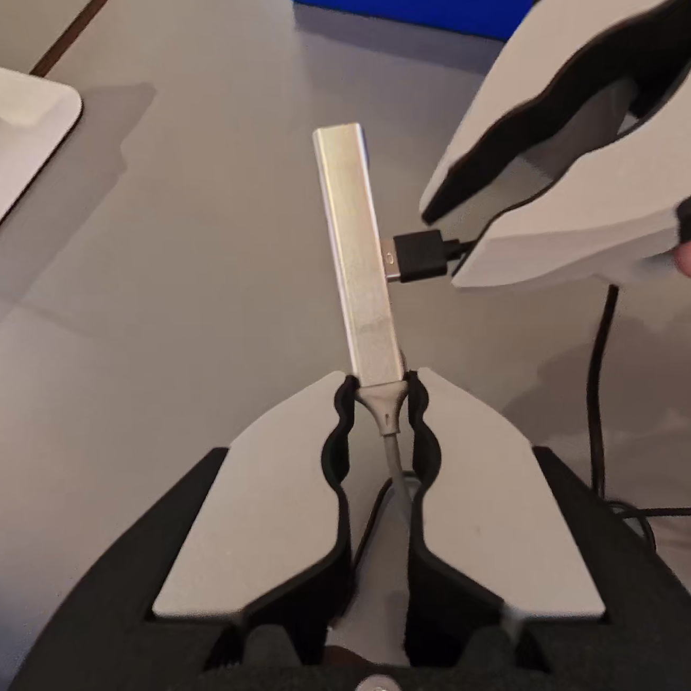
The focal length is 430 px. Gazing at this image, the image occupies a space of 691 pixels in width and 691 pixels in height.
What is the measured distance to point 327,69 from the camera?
35.5 centimetres

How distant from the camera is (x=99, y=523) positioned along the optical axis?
246 millimetres

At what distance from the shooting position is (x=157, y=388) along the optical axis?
0.903 feet

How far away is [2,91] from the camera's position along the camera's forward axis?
433 millimetres

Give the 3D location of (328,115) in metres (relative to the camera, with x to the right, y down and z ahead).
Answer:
(-0.008, -0.157, 0.336)

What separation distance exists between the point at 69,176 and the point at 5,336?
0.14m

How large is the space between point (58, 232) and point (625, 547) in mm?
401

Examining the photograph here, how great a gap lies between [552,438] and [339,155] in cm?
16.2

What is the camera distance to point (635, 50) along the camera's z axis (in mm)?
108

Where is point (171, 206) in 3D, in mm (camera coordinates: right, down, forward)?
(-120, -93, 336)

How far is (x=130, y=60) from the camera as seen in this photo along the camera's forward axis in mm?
417

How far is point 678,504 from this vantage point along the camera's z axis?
0.18m

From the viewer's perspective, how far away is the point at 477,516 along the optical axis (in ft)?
0.23

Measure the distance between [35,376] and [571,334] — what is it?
0.34m

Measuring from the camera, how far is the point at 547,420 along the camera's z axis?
0.683 ft

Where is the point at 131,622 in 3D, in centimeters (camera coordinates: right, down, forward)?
(-3.0, 4.0, 5.9)
